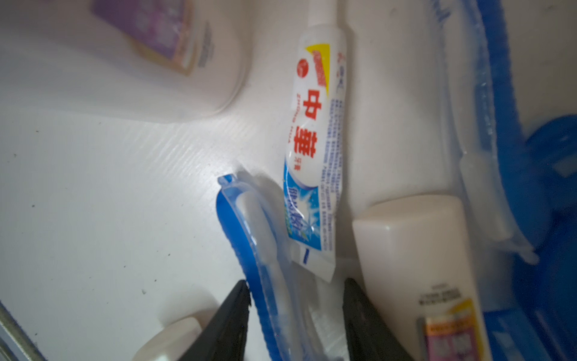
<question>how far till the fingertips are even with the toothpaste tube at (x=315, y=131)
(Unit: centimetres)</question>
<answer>1.9 cm.</answer>
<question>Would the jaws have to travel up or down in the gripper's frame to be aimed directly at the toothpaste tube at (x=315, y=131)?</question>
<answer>Up.</answer>
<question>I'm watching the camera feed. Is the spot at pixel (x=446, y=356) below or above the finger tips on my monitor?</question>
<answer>Below.</answer>
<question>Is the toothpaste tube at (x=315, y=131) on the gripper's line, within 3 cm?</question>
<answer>No.</answer>
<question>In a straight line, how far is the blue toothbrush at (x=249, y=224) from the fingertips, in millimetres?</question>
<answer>40 mm.</answer>
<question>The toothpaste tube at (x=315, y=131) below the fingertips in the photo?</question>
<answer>No.</answer>
